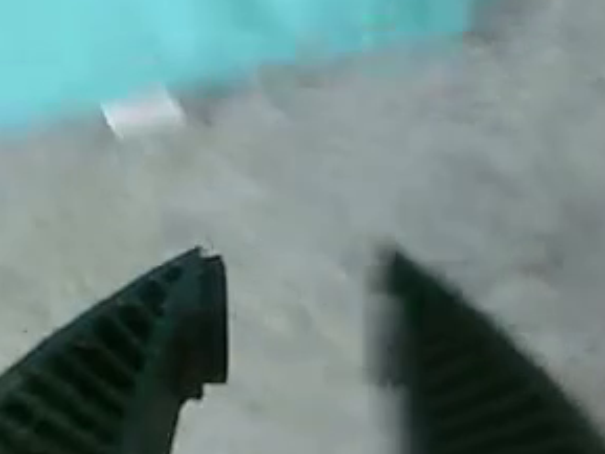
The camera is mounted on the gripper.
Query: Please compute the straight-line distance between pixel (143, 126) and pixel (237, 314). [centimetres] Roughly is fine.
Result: 5 centimetres
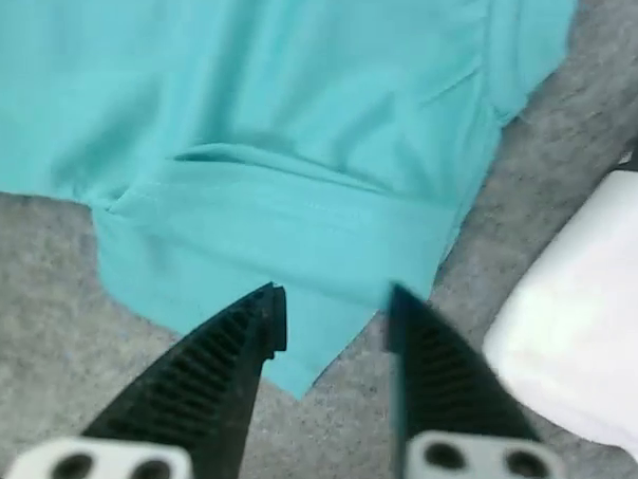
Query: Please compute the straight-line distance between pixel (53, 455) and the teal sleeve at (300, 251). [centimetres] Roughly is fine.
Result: 14 centimetres
